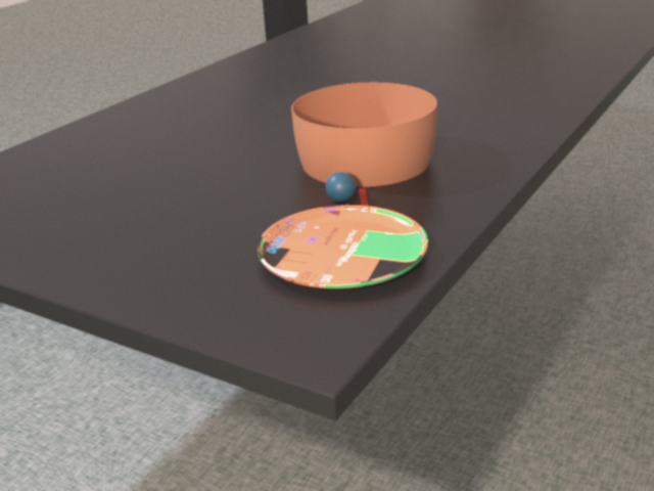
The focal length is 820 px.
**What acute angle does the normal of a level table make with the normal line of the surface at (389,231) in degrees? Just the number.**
2

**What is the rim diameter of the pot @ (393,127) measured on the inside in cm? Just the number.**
20.6

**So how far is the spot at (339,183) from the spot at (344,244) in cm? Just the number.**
12.4

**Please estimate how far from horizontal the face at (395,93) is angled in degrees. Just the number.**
89

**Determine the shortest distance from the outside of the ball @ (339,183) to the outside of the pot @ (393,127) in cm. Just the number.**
2.1

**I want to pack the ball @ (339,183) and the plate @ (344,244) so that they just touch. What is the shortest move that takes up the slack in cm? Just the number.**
3.1

